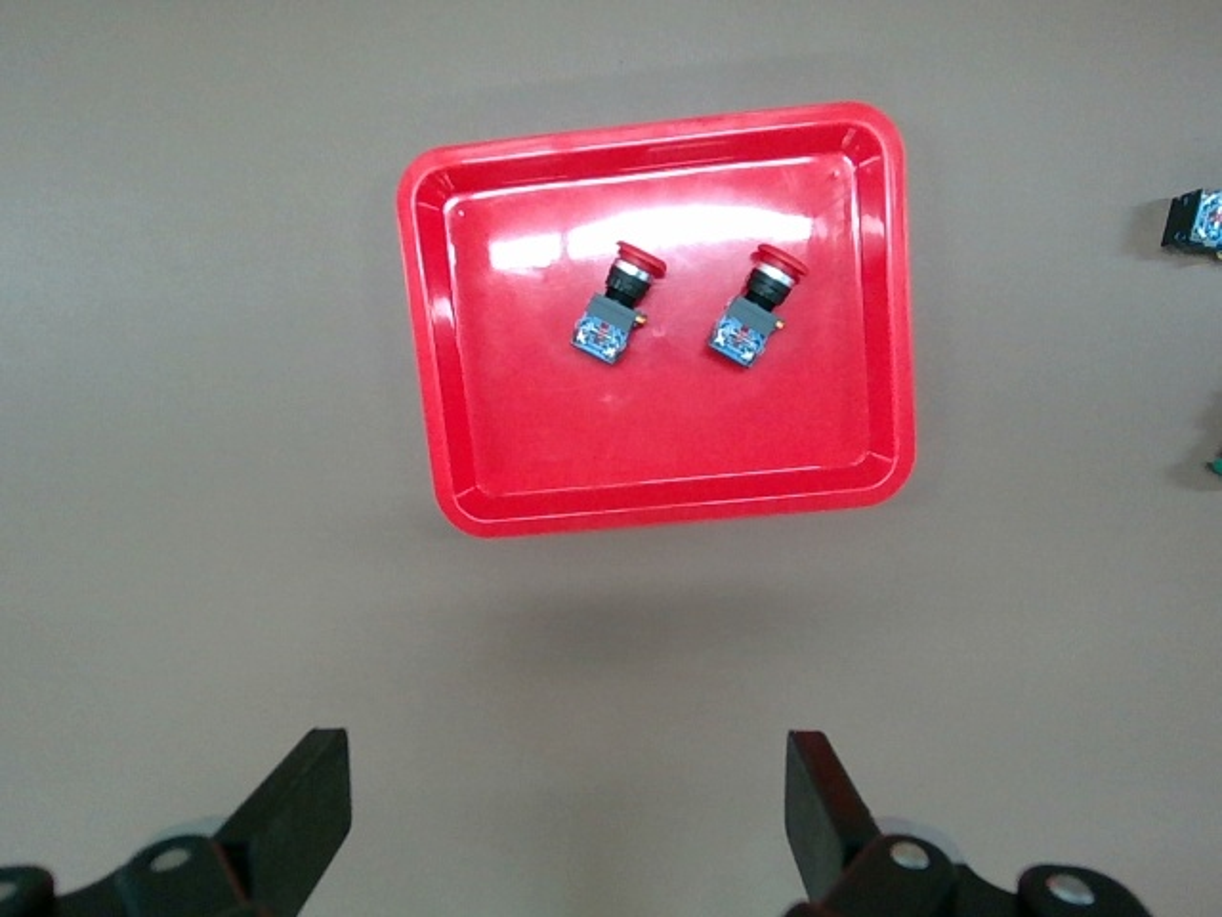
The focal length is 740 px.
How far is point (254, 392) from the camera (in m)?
0.537
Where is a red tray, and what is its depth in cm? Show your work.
Location: (548, 440)
Opposite edges: (416, 349), (908, 298)
Size in the image = √((908 − 416)² + (349 − 298)²) = 495 px
Physical size ≈ 32.8 cm
Distance from the camera = focal length × physical size ÷ size in the image = 740 × 32.8 ÷ 495 = 49.0 cm
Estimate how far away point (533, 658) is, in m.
0.564
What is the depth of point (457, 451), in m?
0.520
